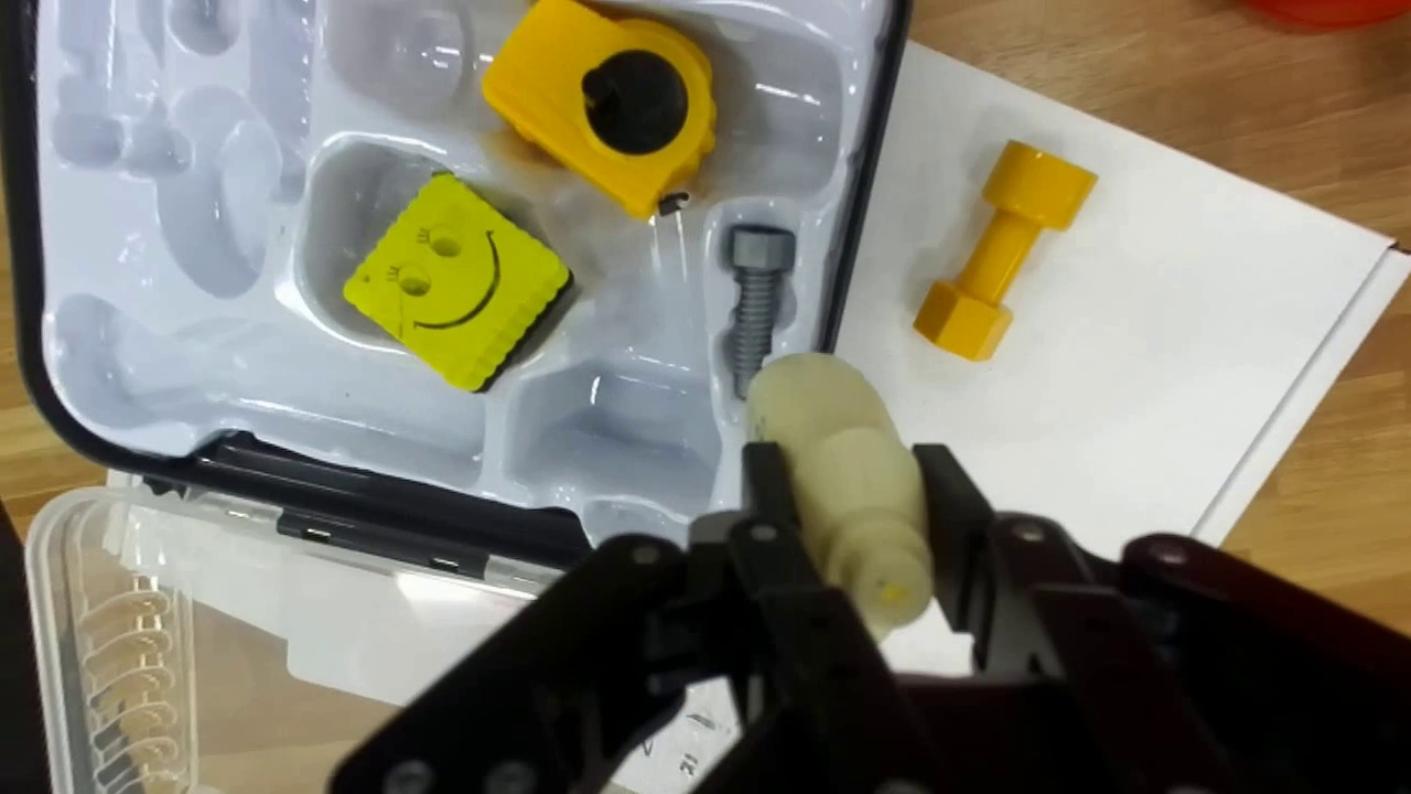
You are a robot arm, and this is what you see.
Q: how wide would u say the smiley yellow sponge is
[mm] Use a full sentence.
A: The width across the smiley yellow sponge works out to 52 mm.
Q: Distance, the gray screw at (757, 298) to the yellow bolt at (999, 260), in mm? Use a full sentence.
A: From the gray screw to the yellow bolt it is 83 mm.
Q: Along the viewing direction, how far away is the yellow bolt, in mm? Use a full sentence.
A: Relative to the camera, the yellow bolt sits at a depth of 261 mm.
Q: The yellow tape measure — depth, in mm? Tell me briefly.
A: The yellow tape measure sits 236 mm from the camera.
